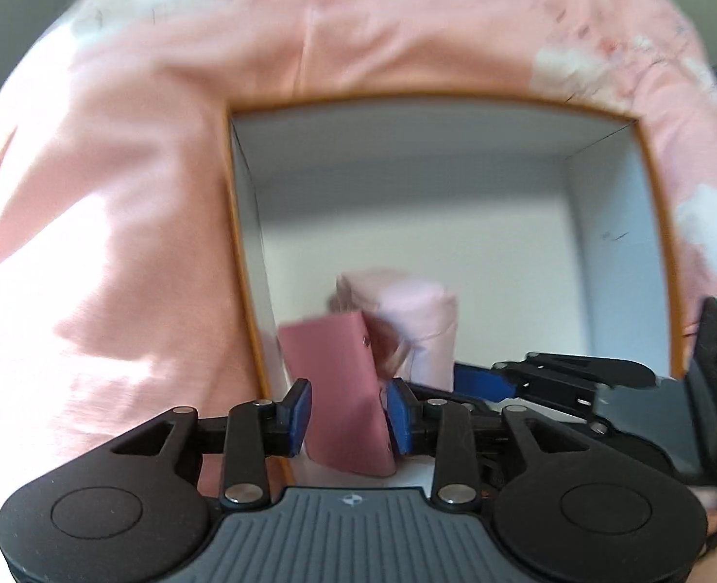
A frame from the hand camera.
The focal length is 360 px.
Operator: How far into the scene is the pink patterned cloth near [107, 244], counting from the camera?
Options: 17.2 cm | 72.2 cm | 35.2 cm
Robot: 17.2 cm
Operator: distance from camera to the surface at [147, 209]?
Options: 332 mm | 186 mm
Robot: 186 mm
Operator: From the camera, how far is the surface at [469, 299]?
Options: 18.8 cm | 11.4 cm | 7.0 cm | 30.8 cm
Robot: 30.8 cm
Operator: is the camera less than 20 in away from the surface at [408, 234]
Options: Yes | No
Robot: Yes
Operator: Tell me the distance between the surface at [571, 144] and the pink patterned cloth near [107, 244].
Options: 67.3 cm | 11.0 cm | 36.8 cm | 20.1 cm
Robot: 36.8 cm
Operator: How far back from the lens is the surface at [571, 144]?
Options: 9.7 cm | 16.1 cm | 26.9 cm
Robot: 26.9 cm
